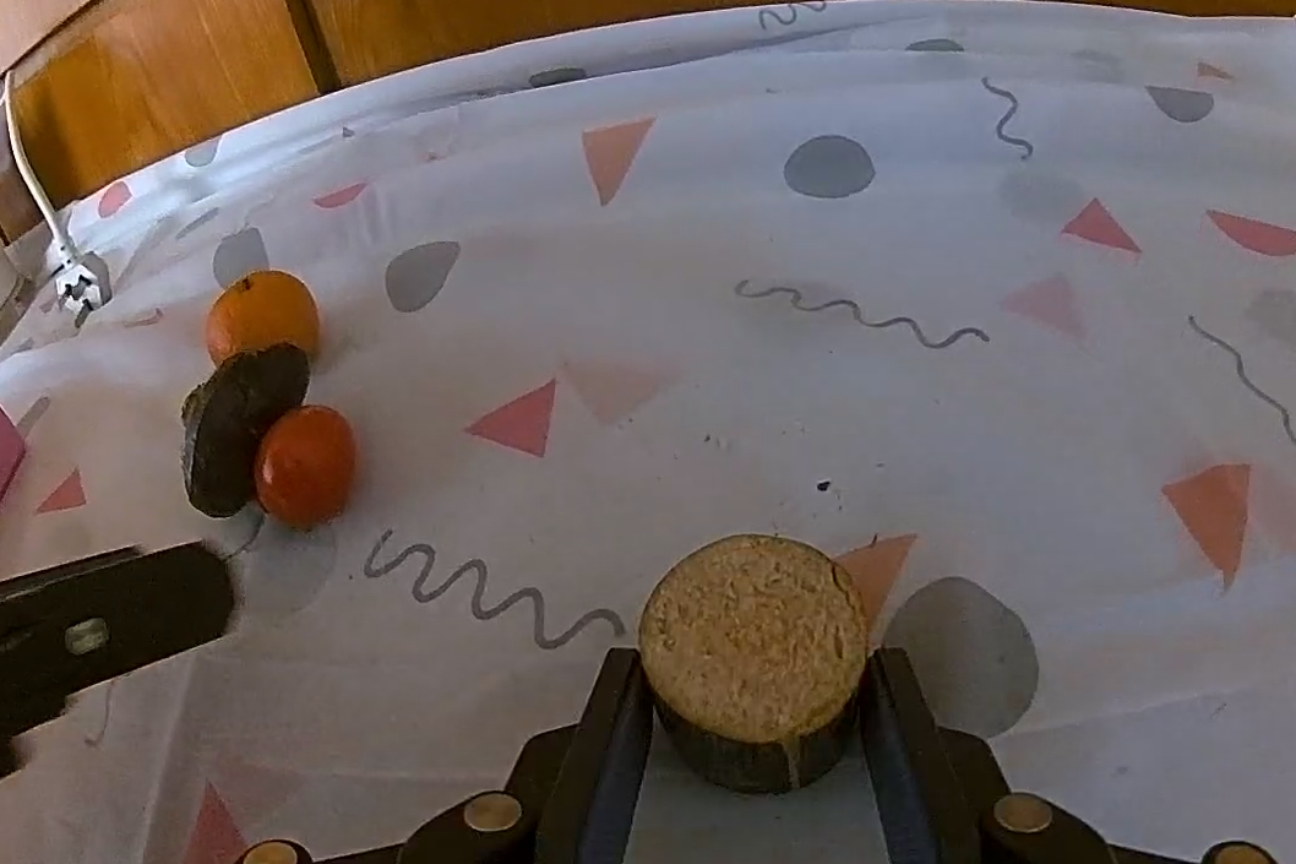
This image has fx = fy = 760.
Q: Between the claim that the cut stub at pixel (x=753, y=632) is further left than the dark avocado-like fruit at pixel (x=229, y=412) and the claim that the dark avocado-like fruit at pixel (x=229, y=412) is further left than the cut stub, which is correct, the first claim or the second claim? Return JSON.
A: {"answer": "the second claim"}
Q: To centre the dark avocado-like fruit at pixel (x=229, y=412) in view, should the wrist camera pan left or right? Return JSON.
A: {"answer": "left"}
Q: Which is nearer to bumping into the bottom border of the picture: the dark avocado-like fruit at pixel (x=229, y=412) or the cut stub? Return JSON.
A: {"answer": "the cut stub"}
